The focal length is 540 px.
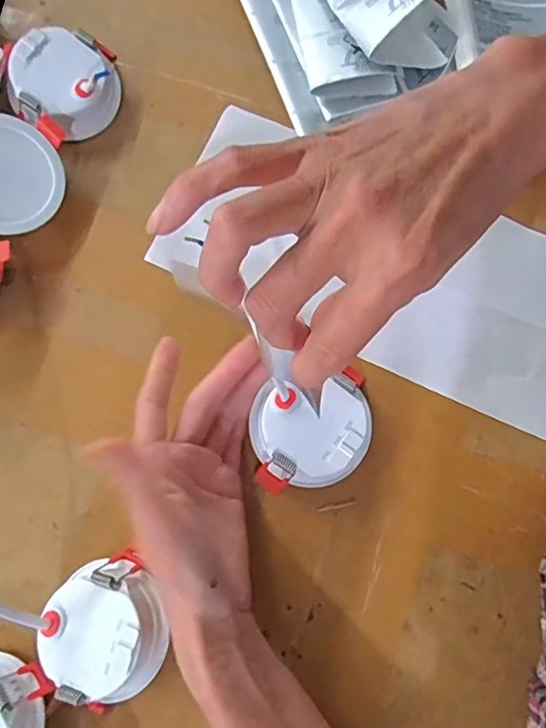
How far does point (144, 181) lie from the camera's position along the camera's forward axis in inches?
14.47

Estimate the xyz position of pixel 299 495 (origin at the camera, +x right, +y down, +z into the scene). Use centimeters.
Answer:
(1.6, 7.9, 32.3)

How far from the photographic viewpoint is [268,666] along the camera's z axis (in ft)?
0.876

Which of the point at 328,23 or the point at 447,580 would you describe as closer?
the point at 447,580

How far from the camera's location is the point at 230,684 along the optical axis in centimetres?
24.9

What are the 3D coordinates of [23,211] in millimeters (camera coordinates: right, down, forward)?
(-156, -95, 339)

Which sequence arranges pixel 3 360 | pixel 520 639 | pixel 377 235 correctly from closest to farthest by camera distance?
pixel 377 235 → pixel 520 639 → pixel 3 360

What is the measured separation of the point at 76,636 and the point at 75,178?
0.936 ft

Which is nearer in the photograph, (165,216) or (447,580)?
(165,216)

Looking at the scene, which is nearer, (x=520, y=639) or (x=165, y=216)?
(x=165, y=216)

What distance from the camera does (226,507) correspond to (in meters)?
0.302

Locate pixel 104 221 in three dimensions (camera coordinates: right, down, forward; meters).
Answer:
(-0.113, -0.096, 0.364)

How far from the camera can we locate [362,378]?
1.094 feet

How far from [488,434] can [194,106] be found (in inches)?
11.78

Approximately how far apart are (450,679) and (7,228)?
14.71 inches

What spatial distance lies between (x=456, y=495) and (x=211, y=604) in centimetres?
15.8

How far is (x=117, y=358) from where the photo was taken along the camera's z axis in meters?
0.346

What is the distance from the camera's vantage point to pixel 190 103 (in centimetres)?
38.4

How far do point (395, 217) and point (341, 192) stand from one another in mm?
19

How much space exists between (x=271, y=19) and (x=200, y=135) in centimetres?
10.2

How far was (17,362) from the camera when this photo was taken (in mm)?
346

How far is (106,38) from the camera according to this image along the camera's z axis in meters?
0.396

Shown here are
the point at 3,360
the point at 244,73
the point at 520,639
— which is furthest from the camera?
the point at 244,73
